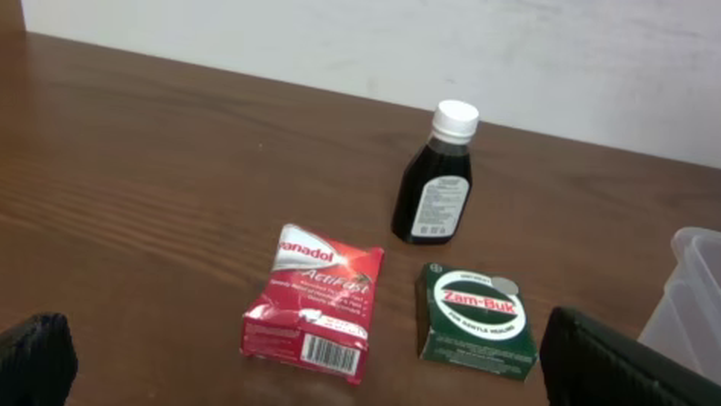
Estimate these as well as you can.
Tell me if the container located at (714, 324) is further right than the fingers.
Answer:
Yes
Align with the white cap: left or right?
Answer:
right
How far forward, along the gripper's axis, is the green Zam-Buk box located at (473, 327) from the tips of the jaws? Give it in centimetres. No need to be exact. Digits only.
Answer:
14
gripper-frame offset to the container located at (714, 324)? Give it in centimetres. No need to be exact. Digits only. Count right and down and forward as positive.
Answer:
(18, 8, 9)
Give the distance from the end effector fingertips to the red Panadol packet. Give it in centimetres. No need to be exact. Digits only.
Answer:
18
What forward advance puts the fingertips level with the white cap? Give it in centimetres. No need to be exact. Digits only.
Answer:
24
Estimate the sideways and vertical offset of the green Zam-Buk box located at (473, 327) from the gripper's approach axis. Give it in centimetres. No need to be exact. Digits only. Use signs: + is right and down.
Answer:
(10, 14)
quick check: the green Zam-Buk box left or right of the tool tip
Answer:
right
